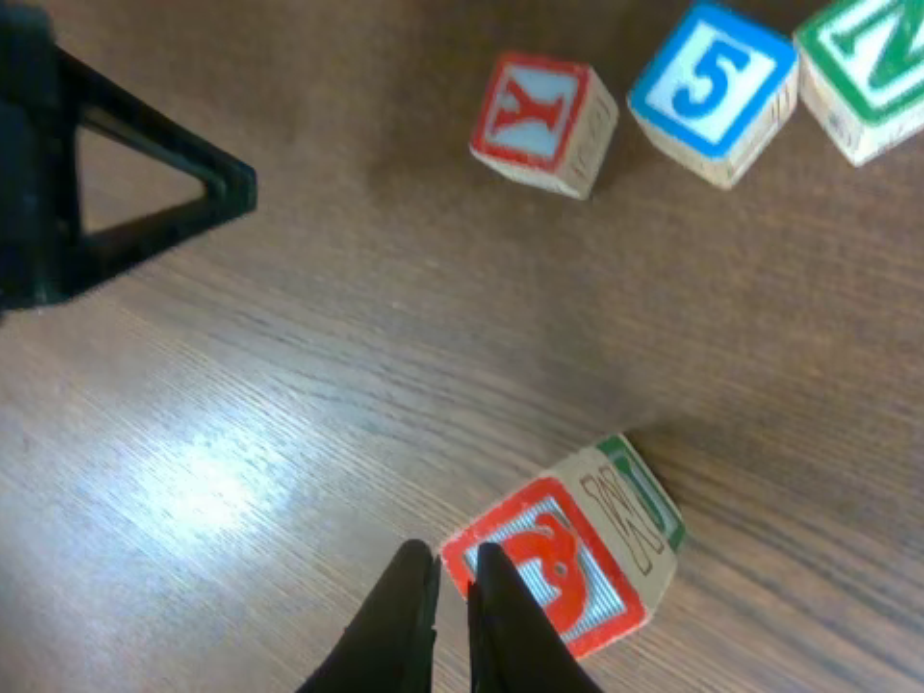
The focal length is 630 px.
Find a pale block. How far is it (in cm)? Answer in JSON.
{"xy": [545, 126], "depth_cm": 17.5}
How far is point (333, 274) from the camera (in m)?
0.248
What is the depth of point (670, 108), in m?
0.159
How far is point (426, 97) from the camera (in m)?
0.230
